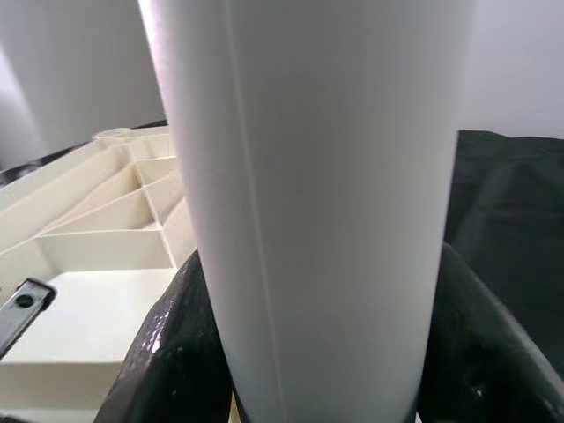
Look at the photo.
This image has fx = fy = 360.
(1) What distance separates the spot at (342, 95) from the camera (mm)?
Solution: 50 mm
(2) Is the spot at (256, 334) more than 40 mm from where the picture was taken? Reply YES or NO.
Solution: YES
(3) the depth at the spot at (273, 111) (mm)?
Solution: 53 mm
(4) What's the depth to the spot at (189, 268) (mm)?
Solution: 69 mm
